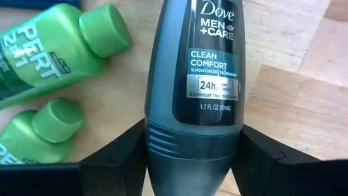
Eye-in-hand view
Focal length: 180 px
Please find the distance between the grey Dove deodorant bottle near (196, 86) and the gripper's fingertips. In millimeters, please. 46
